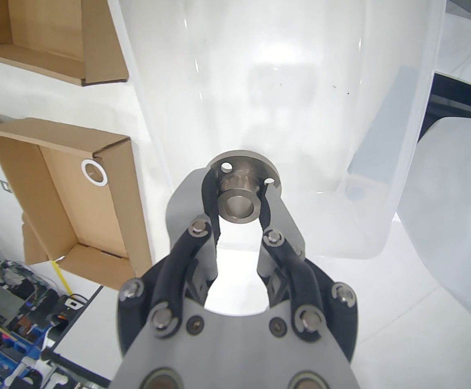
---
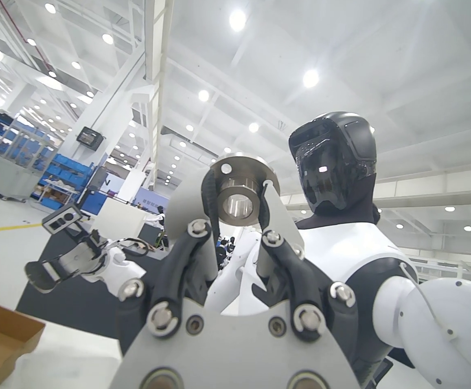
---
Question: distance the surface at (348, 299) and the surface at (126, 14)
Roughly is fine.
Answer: 593 cm

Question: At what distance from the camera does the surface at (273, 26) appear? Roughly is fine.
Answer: 333 cm

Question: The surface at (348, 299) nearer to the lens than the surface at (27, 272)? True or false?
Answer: True

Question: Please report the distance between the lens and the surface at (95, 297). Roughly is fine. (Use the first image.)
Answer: 74 cm

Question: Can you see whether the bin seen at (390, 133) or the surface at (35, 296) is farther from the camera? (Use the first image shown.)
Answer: The surface at (35, 296)

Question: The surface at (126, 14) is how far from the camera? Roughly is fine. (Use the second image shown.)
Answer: 381 cm

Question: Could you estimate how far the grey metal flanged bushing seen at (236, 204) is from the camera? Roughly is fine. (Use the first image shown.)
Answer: 13 cm

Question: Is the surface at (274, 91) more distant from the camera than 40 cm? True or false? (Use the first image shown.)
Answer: False

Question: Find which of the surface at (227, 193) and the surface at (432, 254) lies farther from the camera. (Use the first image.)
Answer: The surface at (432, 254)

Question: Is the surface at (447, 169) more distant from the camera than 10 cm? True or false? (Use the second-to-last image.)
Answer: True

